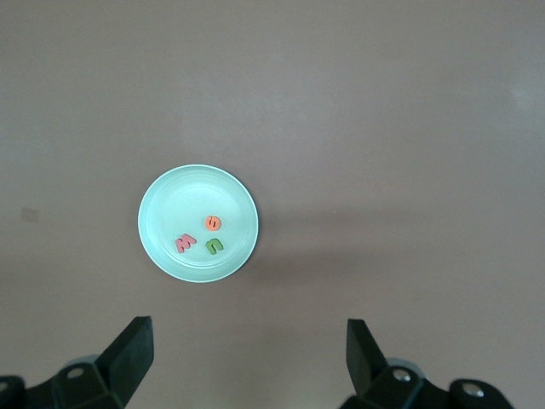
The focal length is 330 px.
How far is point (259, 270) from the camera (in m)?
0.58
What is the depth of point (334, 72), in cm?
53.0
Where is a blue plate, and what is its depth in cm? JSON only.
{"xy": [197, 215], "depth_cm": 56.1}
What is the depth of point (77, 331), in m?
0.60
